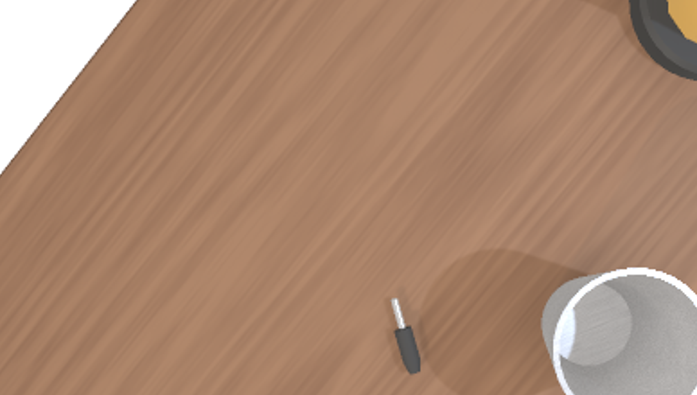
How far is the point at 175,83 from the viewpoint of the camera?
1.524ft

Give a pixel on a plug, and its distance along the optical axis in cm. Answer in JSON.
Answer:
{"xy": [406, 342], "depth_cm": 44.8}

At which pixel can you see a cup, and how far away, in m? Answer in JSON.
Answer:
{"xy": [629, 345], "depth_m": 0.445}

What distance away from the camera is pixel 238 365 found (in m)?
0.46

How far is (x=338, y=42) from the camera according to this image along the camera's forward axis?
0.46 meters

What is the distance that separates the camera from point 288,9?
46.2 centimetres

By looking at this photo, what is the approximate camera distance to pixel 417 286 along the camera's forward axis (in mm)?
458
